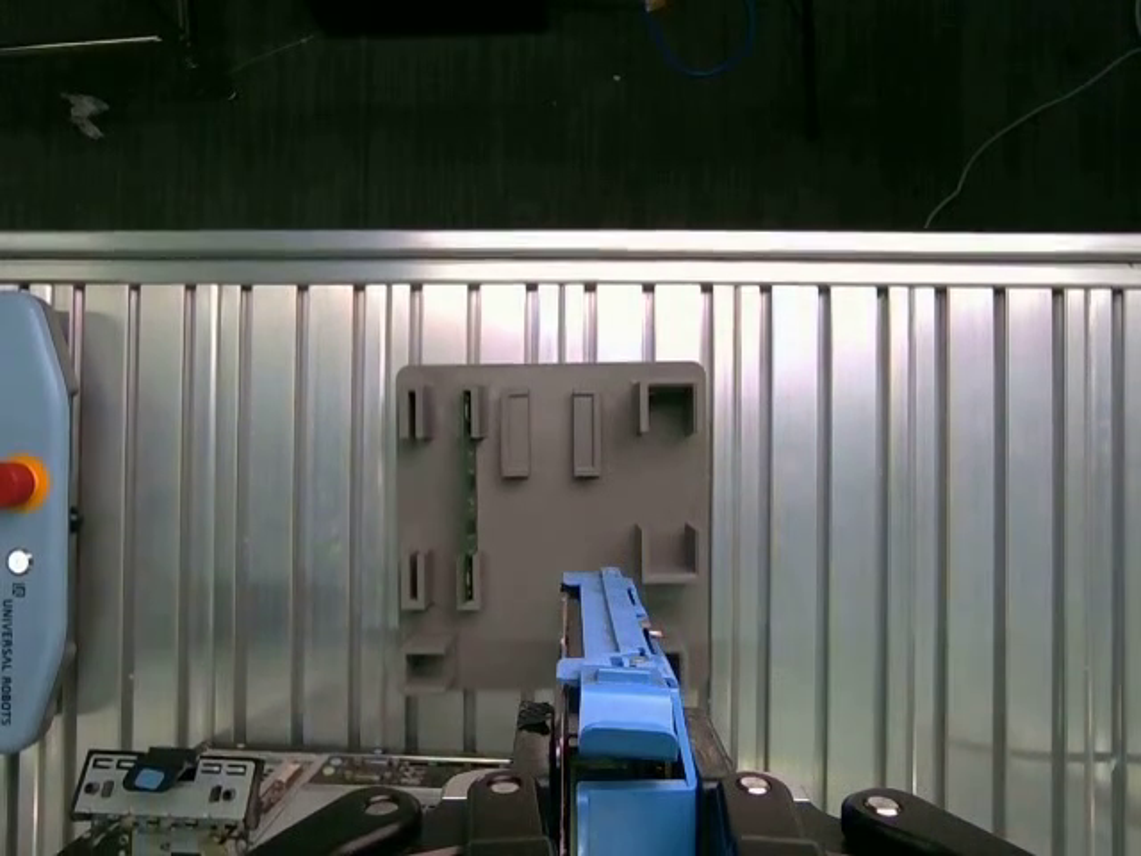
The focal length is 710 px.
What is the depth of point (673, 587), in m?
0.470
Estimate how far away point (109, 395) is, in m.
0.484
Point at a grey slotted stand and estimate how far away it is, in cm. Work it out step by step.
Location: (544, 471)
Endpoints: (400, 529), (708, 527)
Apparent size = √((708 - 400)² + (529 - 527)²) = 308 px
Physical size ≈ 20.4 cm
Depth = focal length · physical size / apparent size = 710 · 20.4 / 308 = 47.0 cm
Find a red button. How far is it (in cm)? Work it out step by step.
Location: (18, 480)
Endpoints: (17, 462), (17, 507)
Apparent size = 507 - 462 = 45 px
Physical size ≈ 2.7 cm
Depth = focal length · physical size / apparent size = 710 · 2.7 / 45 = 42.6 cm
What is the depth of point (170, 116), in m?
1.298
